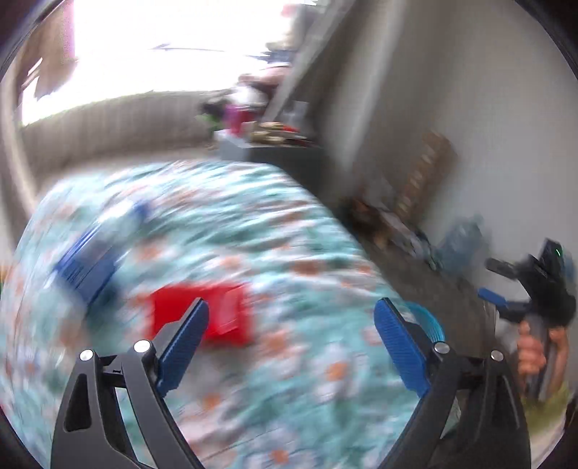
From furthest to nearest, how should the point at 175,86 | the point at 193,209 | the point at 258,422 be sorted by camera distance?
1. the point at 175,86
2. the point at 193,209
3. the point at 258,422

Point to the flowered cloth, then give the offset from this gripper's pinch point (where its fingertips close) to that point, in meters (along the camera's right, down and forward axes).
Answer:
(252,230), offset (-0.052, -0.053, 0.183)

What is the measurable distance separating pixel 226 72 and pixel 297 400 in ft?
7.737

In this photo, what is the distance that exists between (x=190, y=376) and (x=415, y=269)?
4.501 ft

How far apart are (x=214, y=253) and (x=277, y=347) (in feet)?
0.465

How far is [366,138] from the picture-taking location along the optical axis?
3.916ft

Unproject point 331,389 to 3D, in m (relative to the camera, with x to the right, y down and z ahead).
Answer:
(0.039, 0.138, 0.174)

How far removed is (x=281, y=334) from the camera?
20.9 cm

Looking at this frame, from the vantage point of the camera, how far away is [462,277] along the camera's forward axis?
1.277 metres

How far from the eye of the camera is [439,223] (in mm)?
1365

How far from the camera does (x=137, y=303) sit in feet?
0.607

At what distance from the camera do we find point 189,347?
80 millimetres

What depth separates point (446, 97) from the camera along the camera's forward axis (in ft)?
3.410

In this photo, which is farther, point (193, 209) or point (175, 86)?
point (175, 86)

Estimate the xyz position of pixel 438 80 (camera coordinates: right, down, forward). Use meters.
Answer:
(1.107, -1.204, 1.024)

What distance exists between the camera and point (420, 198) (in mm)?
1337

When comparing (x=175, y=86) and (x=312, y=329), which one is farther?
(x=175, y=86)

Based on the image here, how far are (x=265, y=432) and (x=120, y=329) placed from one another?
0.530 feet
